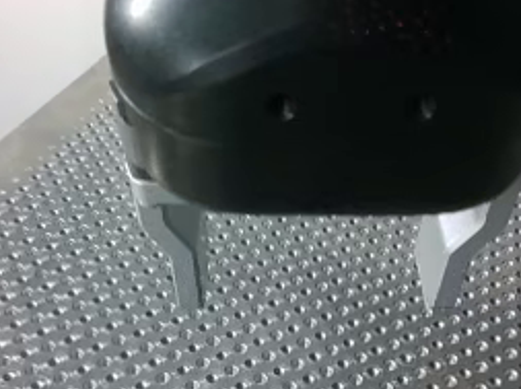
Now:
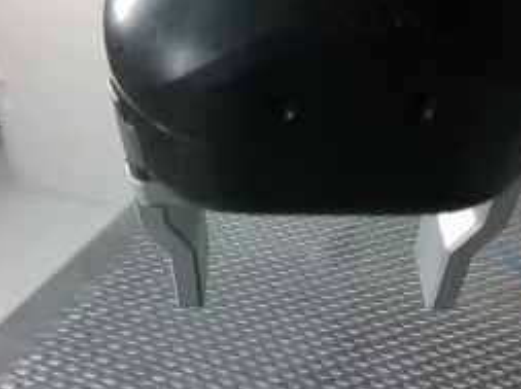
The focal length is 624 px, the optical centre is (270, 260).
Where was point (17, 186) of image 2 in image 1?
out of view
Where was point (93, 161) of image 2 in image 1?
out of view
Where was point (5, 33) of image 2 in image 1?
out of view
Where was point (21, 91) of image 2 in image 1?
out of view
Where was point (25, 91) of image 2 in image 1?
out of view
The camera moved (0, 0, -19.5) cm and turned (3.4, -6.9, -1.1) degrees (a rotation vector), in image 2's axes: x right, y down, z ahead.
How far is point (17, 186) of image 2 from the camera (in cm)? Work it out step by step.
Match in image 1: out of view, so can't triangulate
Depth: about 214.8 cm
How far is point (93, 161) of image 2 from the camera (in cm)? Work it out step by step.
Match in image 1: out of view, so can't triangulate
Depth: about 191.7 cm
